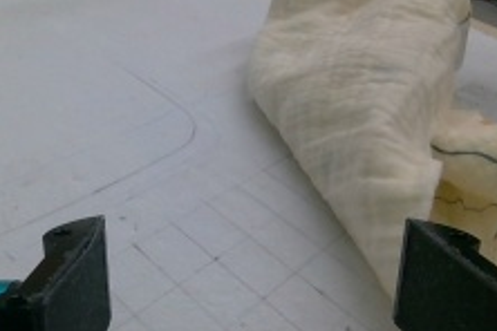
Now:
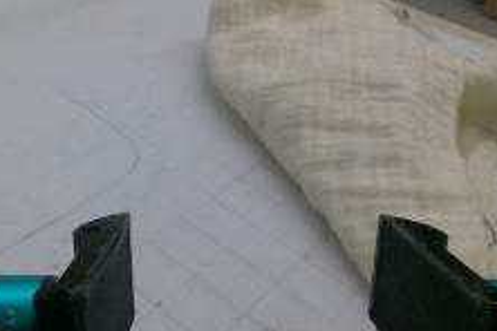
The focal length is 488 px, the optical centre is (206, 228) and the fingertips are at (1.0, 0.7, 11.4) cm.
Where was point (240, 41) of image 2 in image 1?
[286, 31]
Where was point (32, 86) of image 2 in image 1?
[96, 60]
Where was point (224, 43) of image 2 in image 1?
[273, 31]
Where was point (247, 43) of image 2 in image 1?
[291, 35]
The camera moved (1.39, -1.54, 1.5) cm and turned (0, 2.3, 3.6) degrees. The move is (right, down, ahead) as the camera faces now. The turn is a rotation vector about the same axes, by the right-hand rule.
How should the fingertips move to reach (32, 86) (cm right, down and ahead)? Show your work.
Same point in image 1: (96, 60)
Lens distortion: small
Without the rotation = (96, 60) rotated by (0, -2.3, -3.6) degrees = (65, 66)
Disparity in x = 65 - 32 = 33 px
Pixels from centre = 65 - 206 = -141 px
Depth = (focal length * move right - pixels from centre * move ahead) / disparity = (488 * 1.39 - (-141) * 1.5) / 33 = (678.32 - (-211.5)) / 33 = 889.82 / 33 = 27.0 cm
Right of the camera = (x - centre x) * depth / focal length = (32 - 206) * 27.0 / 488 = -9.6 cm
Down from the camera = (y - centre y) * depth / focal length = (86 - 228) * 27.0 / 488 = -7.9 cm
From the fingertips = (right, down, depth) - fingertips = (-9.6, -7.9, 27.0) - (1.0, 0.7, 11.4) = (-10.6, -8.6, 15.6) cm
Between the fingers? no
